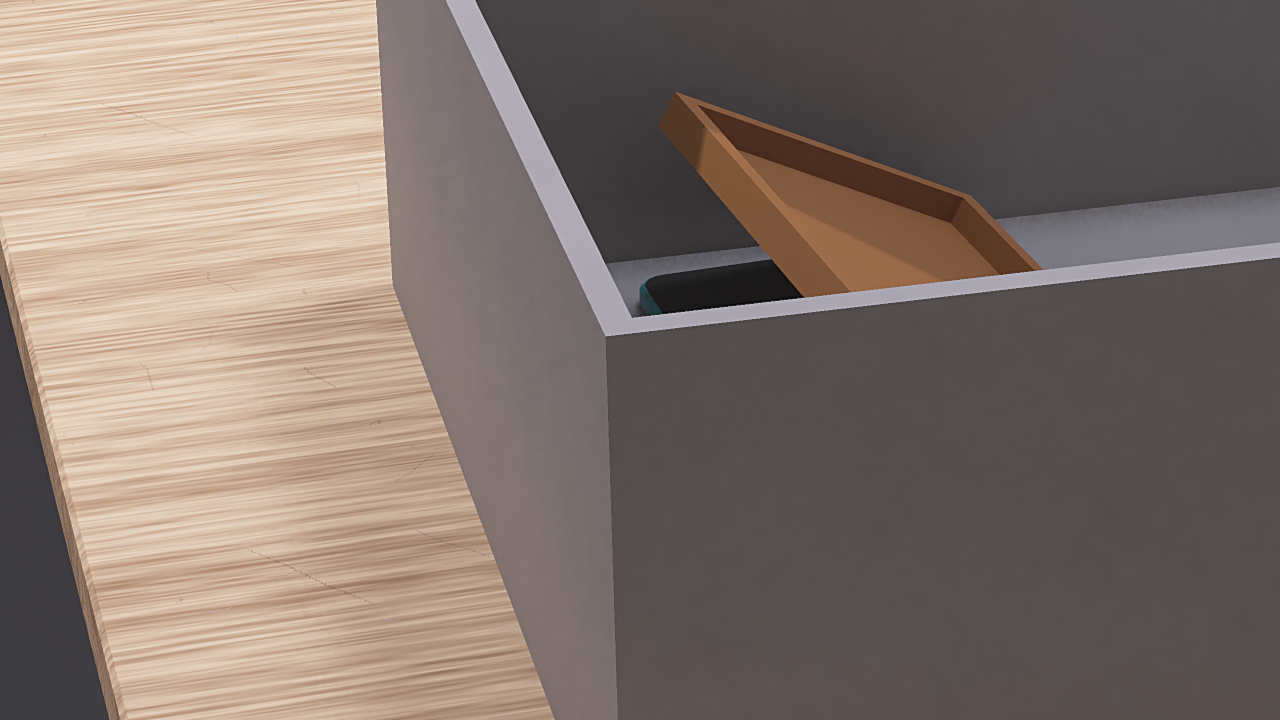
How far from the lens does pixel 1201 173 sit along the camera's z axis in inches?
56.60

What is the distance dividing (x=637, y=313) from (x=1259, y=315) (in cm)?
39.1

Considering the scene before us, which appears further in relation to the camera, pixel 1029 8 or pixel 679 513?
pixel 1029 8

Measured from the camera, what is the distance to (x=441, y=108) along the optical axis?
3.991ft

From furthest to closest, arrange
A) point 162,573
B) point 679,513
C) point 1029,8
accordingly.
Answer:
point 1029,8 > point 162,573 > point 679,513

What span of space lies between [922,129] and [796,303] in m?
0.431

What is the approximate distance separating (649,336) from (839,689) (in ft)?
0.396

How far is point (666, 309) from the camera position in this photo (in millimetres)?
1348

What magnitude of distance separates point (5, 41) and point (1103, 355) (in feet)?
2.412

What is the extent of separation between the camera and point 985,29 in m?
1.393

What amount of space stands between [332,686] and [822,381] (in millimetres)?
231

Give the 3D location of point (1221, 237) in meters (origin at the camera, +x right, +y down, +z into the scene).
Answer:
(0.210, -0.044, 1.409)

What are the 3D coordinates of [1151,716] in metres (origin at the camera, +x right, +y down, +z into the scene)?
(0.139, 0.097, 1.056)

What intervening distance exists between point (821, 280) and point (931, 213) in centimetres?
17.4

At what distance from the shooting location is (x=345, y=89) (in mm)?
1562

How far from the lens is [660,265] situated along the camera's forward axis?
1.399 metres

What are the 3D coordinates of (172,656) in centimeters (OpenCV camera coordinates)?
(-14.0, 8.9, 116.8)

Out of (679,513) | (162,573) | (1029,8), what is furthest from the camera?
(1029,8)

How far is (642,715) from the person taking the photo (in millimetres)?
1021

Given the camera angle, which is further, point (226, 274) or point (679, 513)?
point (226, 274)

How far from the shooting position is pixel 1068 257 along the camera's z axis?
139.7cm

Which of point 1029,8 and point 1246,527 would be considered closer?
point 1246,527

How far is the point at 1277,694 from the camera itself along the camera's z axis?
1.062 metres
